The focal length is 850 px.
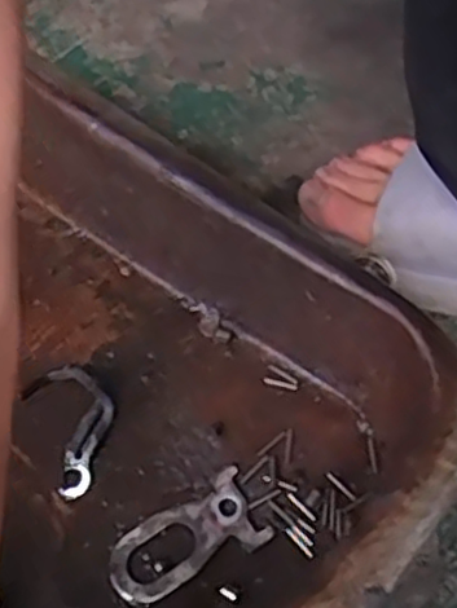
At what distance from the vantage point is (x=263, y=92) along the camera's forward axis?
62.8cm

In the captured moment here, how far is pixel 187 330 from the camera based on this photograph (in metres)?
0.472

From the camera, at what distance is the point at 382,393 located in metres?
0.403

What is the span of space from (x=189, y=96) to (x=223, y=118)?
0.034 m

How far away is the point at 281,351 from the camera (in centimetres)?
45.4

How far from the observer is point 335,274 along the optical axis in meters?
0.373

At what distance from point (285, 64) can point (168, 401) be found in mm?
318

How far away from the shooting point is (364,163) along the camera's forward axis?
1.733ft

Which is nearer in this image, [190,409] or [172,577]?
[172,577]

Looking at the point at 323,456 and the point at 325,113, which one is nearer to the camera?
the point at 323,456

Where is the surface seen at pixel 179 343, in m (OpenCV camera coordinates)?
(-0.027, 0.022, 0.468)

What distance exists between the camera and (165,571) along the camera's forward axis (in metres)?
0.396

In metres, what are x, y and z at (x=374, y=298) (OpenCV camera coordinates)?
(0.063, -0.003, 0.364)

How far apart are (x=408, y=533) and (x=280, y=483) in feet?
0.382

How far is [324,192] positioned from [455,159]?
16.2cm

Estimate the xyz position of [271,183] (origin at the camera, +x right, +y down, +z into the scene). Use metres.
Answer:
(0.029, -0.082, 0.569)

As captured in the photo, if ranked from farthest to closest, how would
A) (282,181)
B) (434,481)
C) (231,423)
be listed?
1. (282,181)
2. (231,423)
3. (434,481)

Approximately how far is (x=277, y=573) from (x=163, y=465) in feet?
0.255

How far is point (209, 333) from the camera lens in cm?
46.5

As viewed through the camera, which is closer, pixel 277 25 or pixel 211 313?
pixel 211 313

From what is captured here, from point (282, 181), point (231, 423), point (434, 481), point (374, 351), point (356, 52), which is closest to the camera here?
point (434, 481)

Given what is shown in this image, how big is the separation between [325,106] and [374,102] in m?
0.036

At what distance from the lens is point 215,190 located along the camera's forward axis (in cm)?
40.2
